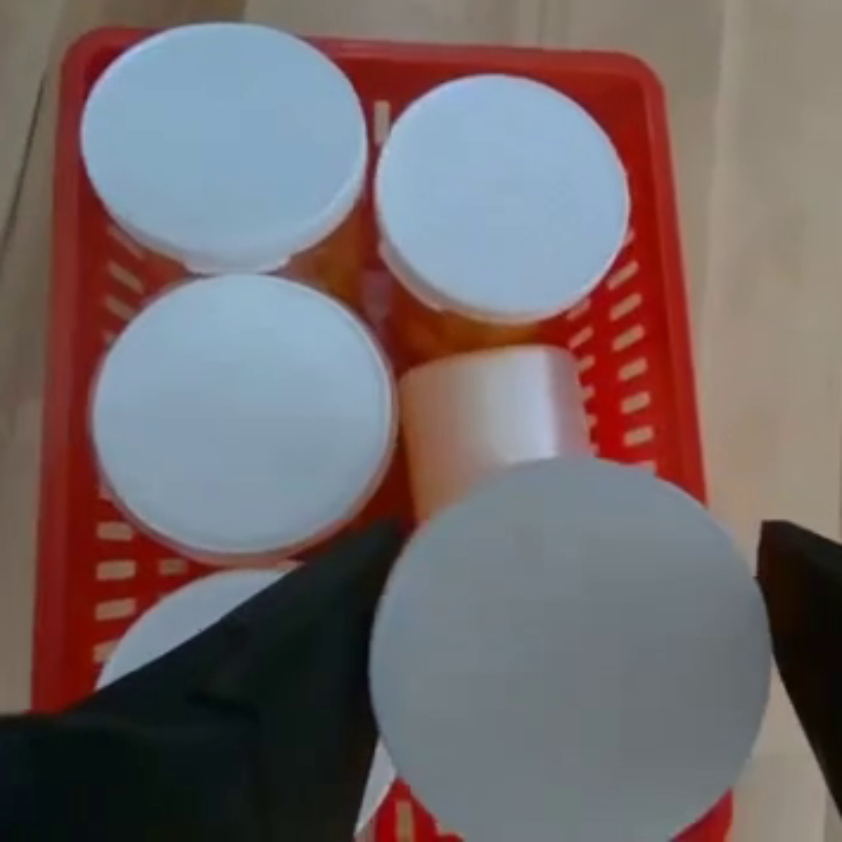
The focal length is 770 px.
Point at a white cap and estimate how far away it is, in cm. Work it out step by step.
Location: (224, 110)
Endpoints: (81, 148), (366, 148)
Apparent size = 366 - 81 = 285 px
Real size ≈ 4.5 cm
Distance from the camera = focal length * real size / apparent size = 770 * 4.5 / 285 = 12.2 cm
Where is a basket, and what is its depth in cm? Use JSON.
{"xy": [107, 570], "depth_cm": 13.2}
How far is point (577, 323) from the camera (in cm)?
16.3
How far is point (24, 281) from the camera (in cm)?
18.3
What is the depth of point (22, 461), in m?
0.176
